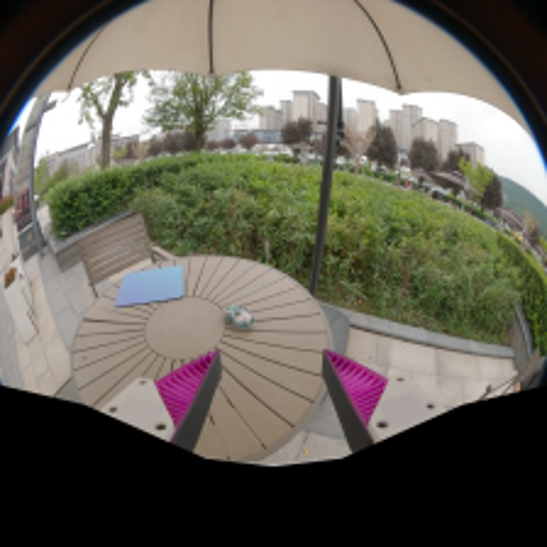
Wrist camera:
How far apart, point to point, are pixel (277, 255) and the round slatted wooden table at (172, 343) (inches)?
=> 62.6 inches
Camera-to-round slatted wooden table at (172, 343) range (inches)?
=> 19.3 inches
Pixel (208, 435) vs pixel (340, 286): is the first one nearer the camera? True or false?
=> True
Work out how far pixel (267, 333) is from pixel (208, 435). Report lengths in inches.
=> 12.3 inches
